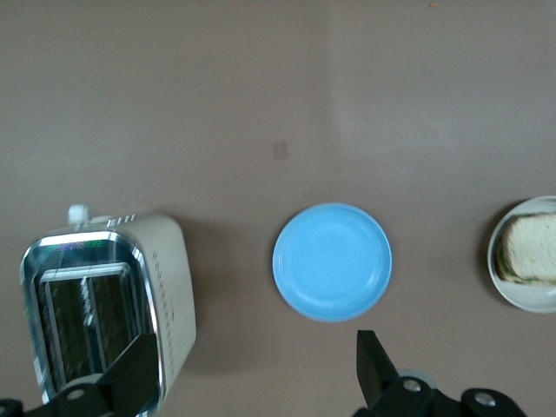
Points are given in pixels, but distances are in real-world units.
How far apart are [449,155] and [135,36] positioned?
55.4cm

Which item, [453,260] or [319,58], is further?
[453,260]

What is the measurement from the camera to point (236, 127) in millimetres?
557

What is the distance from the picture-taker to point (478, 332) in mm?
597

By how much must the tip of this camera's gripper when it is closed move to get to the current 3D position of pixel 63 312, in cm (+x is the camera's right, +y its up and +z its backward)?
(-25.0, -5.8, -23.6)

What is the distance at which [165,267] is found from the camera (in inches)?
17.95

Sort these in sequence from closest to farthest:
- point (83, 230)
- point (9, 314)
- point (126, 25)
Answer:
point (83, 230) → point (126, 25) → point (9, 314)

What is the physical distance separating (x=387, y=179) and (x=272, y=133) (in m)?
0.208

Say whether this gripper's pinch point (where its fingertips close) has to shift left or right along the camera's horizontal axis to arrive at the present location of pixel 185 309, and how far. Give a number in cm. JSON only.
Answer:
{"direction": "left", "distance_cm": 13.6}

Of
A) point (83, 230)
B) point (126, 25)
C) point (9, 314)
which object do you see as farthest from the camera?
point (9, 314)

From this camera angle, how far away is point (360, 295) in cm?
57.4

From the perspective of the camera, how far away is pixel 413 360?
0.601 m

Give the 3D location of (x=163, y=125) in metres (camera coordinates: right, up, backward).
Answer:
(-0.194, 0.144, -0.556)

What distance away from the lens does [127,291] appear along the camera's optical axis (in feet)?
1.314

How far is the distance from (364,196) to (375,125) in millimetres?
120

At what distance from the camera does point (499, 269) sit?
569 millimetres

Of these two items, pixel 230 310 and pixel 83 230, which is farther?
pixel 230 310

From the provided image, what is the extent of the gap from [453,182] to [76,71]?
0.654 m

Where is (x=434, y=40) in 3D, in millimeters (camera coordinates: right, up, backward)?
(252, 281, -546)

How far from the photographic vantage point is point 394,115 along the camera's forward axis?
0.557 m

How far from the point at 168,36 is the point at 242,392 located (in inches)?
24.55

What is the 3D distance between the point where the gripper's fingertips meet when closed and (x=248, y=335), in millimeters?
460

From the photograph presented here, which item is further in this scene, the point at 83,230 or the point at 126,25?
the point at 126,25

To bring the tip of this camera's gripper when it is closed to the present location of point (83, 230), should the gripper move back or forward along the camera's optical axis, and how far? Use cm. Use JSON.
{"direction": "forward", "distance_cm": 23.5}

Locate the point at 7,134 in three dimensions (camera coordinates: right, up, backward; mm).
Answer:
(-455, 130, -555)

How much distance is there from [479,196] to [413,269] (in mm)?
168

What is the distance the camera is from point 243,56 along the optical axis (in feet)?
1.791
